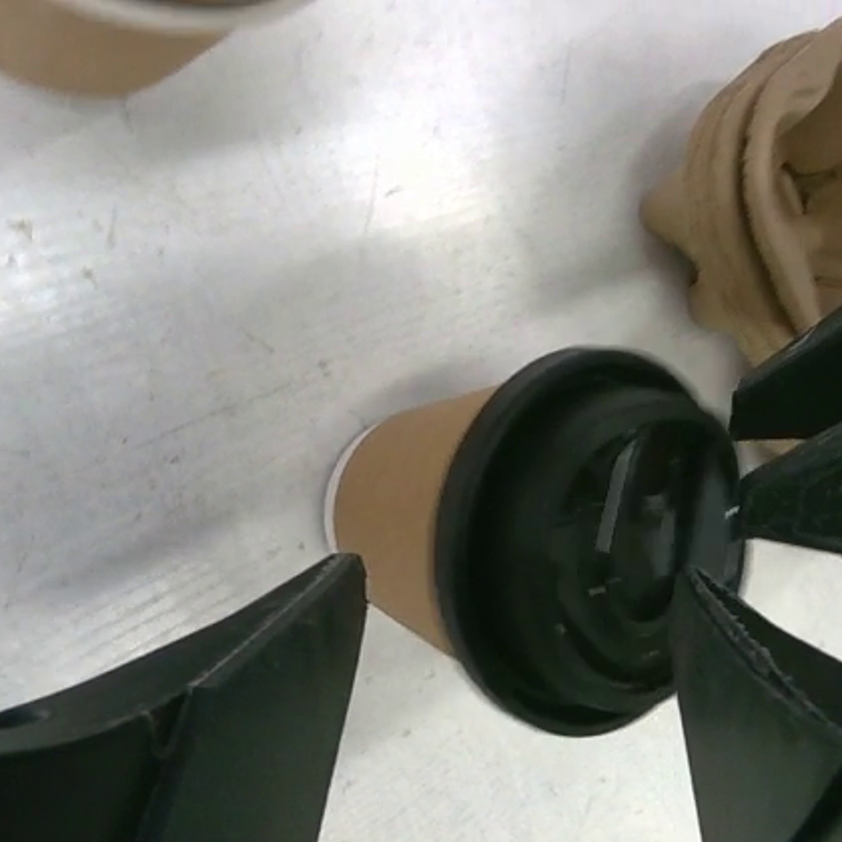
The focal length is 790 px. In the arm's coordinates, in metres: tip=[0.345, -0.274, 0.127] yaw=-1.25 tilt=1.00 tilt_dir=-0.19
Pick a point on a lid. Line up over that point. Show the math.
Lid: pixel (592, 478)
Where the gripper would land: (488, 571)
Error right in the image ≈ 0.018 m
Error up in the image ≈ 0.019 m
Image right, in the arm's axes = (cos(yaw), sin(yaw)) = (cos(-1.25), sin(-1.25)) = (0.315, -0.949)
Image up, in the arm's axes = (-sin(yaw), cos(yaw)) = (0.949, 0.315)
Move = error right * image right + error up * image up = 0.018 * (0.315, -0.949) + 0.019 * (0.949, 0.315) = (0.024, -0.011) m
Target = tip + move = (0.345, -0.274) + (0.024, -0.011) = (0.369, -0.285) m
Length of the move = sqrt(0.024^2 + (-0.011)^2) = 0.026 m
Lined up to begin with (within 0.02 m)? 0.026 >= 0.02, so no
